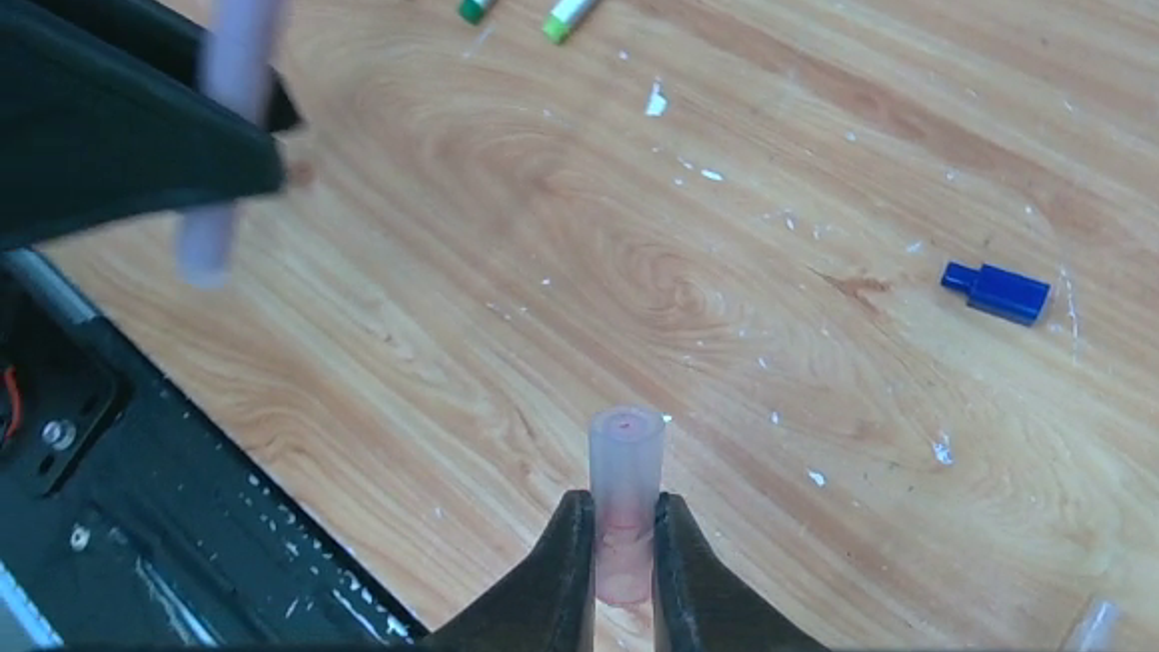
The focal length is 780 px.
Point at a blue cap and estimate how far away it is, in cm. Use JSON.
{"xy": [1014, 297], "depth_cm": 25.6}
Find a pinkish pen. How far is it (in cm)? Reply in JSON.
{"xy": [236, 51], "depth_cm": 13.7}
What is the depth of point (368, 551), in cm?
32.0
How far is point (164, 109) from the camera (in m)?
0.14
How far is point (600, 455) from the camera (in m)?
0.14
